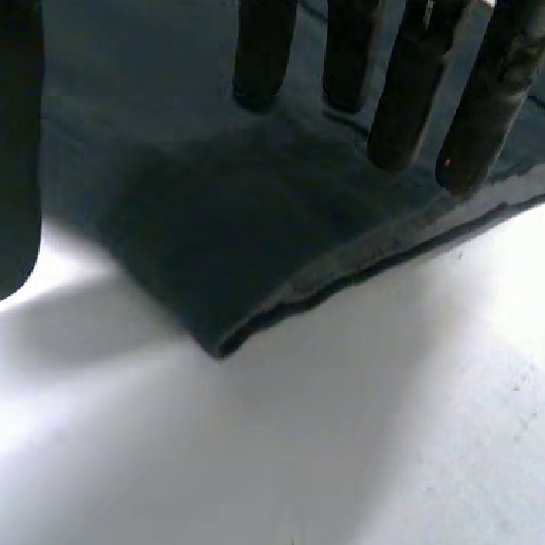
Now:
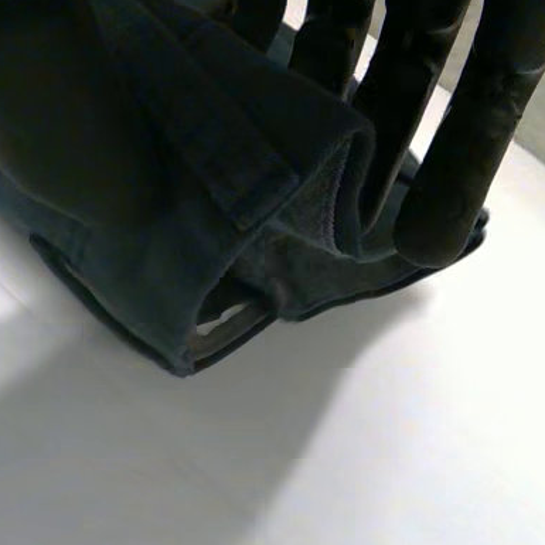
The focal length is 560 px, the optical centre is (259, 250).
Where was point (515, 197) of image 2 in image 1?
out of view
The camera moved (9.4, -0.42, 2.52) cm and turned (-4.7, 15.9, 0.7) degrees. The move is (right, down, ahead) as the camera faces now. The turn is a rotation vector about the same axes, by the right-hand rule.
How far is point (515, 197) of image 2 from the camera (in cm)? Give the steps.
In image 1: out of view, so can't triangulate
Estimated depth: about 47.1 cm
